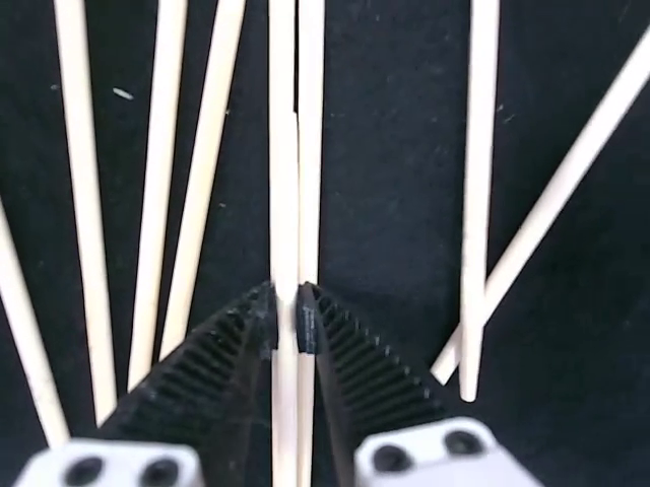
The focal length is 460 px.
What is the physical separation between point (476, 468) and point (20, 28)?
0.129 meters

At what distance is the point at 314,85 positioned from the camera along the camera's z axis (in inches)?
4.45

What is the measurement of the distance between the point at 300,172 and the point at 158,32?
4.6 cm

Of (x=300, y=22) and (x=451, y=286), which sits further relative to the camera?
(x=451, y=286)

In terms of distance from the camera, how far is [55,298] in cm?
12.7

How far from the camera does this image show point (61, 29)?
0.343ft

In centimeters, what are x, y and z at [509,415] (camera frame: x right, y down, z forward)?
(6.2, 5.9, 15.2)

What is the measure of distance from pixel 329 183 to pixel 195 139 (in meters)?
0.036

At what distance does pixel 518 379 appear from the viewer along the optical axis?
0.484ft

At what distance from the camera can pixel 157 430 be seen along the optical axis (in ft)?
0.263

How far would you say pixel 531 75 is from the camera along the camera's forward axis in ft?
0.384

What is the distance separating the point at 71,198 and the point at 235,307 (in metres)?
0.051

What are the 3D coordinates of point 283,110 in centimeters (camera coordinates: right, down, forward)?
(-0.9, -3.2, 11.5)

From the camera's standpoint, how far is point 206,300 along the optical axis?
13.1 cm

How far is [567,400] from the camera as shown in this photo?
0.151m

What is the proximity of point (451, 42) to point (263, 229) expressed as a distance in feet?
0.220

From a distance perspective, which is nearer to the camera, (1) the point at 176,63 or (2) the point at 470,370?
(1) the point at 176,63

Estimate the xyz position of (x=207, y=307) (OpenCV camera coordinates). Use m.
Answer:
(-0.032, 0.020, 0.131)

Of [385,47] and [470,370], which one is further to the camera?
[470,370]

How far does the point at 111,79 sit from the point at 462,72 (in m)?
0.086

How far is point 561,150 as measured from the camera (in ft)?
0.406
